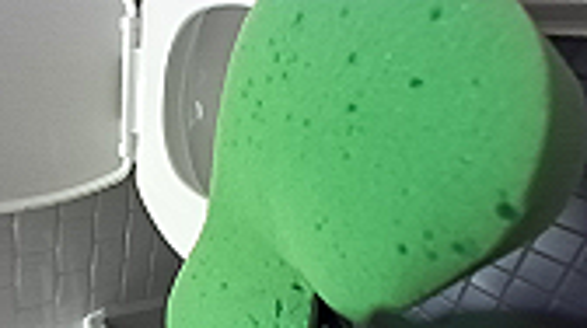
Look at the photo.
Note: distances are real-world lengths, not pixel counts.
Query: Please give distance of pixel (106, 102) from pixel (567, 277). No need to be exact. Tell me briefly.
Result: Best guess: 73 cm.
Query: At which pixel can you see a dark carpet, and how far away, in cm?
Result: There isn't a dark carpet in this view.
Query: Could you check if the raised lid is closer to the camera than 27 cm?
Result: No.
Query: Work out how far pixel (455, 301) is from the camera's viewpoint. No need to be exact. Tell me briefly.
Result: Depth: 56 cm.
